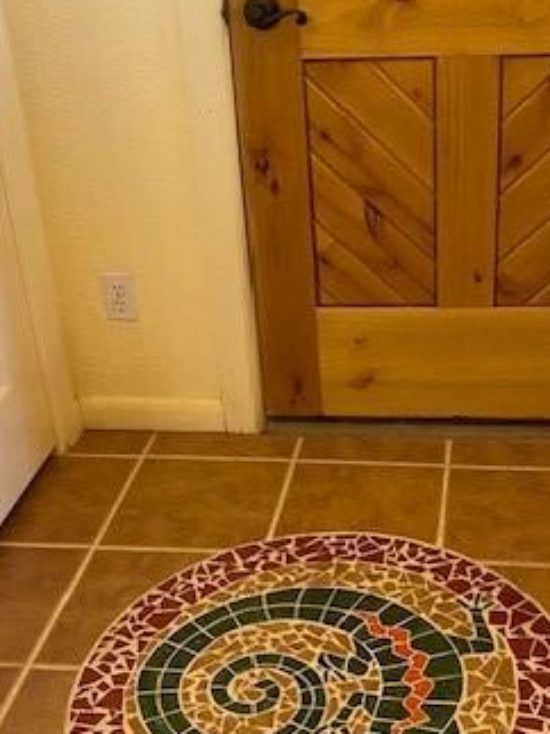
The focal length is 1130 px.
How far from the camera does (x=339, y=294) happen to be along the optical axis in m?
2.45

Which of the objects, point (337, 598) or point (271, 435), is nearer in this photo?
point (337, 598)

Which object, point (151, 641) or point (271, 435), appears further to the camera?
point (271, 435)

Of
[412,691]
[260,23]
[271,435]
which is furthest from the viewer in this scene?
[271,435]

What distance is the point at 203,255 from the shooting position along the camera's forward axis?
245 cm

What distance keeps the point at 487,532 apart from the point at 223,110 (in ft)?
3.26

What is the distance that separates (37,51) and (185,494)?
3.13ft

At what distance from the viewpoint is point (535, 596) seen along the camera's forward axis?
6.53 ft

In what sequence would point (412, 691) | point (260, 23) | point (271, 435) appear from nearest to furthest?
point (412, 691)
point (260, 23)
point (271, 435)

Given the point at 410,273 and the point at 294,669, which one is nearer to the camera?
the point at 294,669

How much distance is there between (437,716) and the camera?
174 cm

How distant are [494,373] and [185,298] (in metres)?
0.70

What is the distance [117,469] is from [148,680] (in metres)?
0.73

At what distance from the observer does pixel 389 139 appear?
7.50ft

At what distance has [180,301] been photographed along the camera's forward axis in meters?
2.52

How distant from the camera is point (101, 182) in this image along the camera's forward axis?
244 centimetres

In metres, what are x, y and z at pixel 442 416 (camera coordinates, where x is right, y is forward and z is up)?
(0.38, 2.54, -0.11)

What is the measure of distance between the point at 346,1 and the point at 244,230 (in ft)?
1.68

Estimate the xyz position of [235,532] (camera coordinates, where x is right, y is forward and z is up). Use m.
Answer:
(-0.08, 2.25, -0.33)

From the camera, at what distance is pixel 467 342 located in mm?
2442

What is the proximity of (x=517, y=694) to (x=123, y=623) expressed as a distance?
0.71 meters

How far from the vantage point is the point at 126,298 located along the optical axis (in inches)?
100

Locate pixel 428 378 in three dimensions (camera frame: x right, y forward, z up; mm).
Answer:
(342, 2494, -26)
